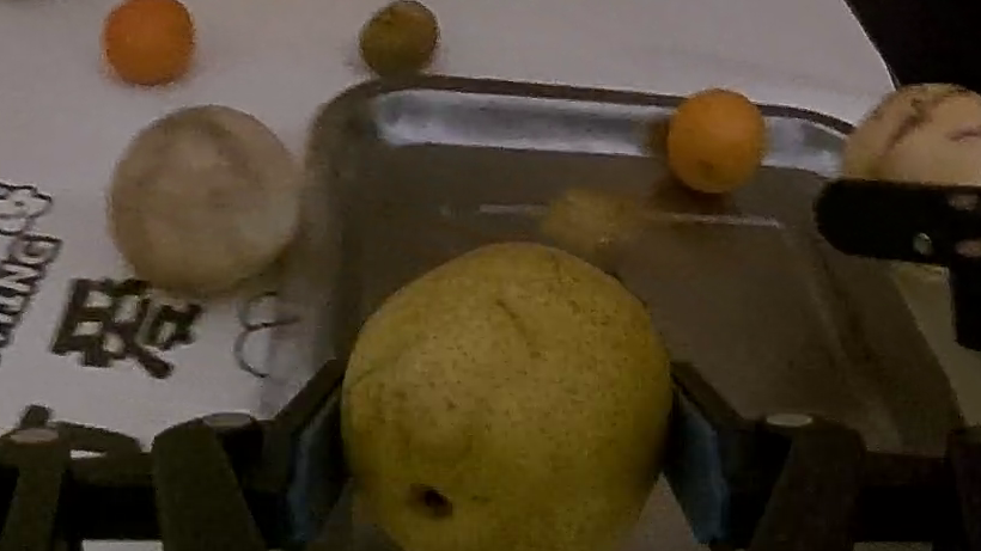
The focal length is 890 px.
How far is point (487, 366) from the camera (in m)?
0.11
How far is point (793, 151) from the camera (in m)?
0.31
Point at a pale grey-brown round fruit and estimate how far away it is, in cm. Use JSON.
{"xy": [202, 203], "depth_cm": 19.9}
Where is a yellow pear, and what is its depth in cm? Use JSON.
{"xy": [509, 386], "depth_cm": 11.3}
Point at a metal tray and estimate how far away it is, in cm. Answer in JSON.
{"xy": [428, 171], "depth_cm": 27.7}
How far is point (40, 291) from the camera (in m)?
0.21
